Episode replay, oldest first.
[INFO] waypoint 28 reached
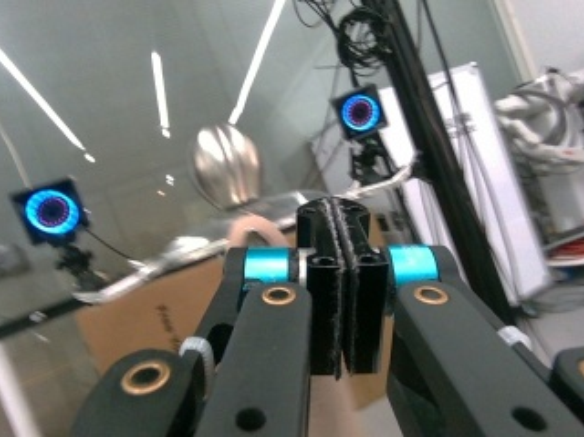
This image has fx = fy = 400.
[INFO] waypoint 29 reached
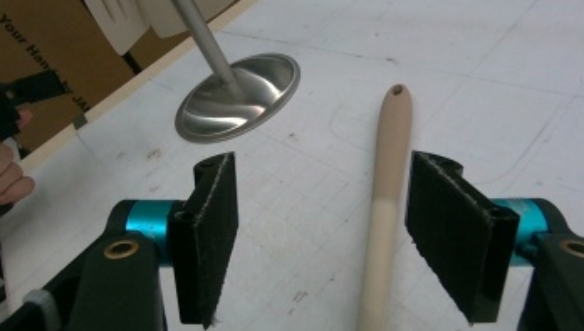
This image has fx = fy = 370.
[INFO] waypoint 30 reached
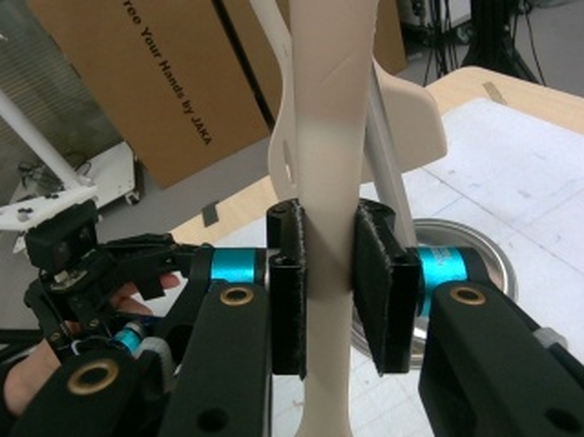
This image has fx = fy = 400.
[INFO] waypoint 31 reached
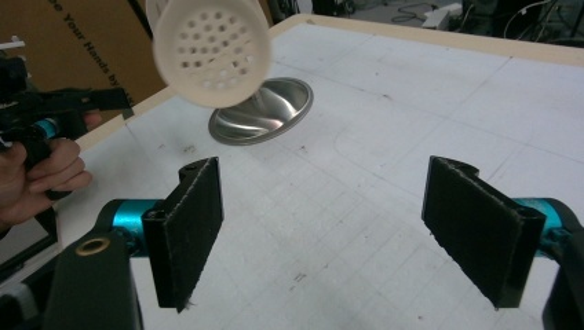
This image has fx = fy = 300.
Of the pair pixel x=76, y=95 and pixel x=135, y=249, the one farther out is pixel x=76, y=95.
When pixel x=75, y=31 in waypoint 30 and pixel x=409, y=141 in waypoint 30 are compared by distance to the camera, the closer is pixel x=409, y=141 in waypoint 30.
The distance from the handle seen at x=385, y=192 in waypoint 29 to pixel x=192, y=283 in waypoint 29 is 0.16 metres.
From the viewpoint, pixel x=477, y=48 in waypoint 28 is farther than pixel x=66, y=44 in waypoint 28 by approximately 0.61 metres.
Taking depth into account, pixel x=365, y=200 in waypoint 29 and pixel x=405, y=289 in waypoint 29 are 0.07 metres apart.
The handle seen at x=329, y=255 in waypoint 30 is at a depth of 0.10 metres.
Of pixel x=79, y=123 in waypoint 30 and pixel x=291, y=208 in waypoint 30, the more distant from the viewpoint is pixel x=79, y=123 in waypoint 30.
